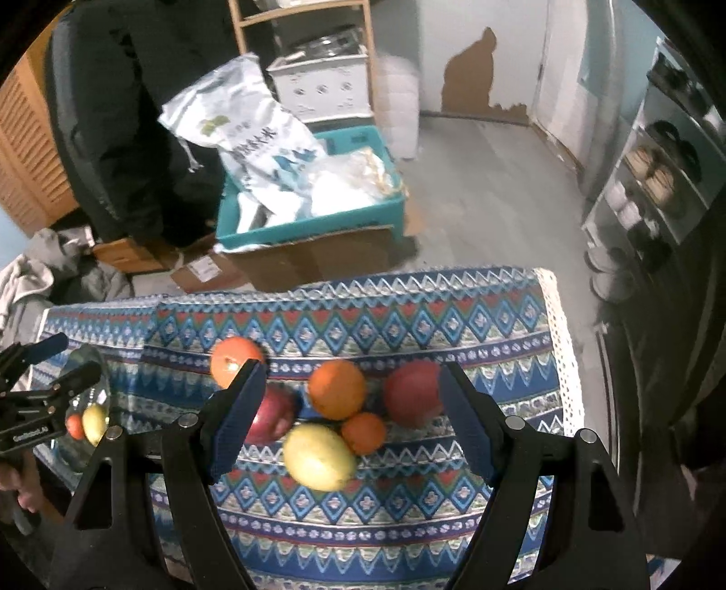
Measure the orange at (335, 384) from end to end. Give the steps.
Physical size ≈ 6.2 cm
Edge pixels: (330, 360), (344, 419)
Size in the image = √((344 - 330)² + (419 - 360)²) = 61 px
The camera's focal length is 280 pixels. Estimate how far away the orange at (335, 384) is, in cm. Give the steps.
Distance = focal length · physical size / size in the image = 280 · 6.2 / 61 = 28.5 cm
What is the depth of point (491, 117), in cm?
122.0
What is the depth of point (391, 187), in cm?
45.2
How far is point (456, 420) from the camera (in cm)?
8.9
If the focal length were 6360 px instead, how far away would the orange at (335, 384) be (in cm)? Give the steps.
Distance = focal length · physical size / size in the image = 6360 · 6.2 / 61 = 646.4 cm
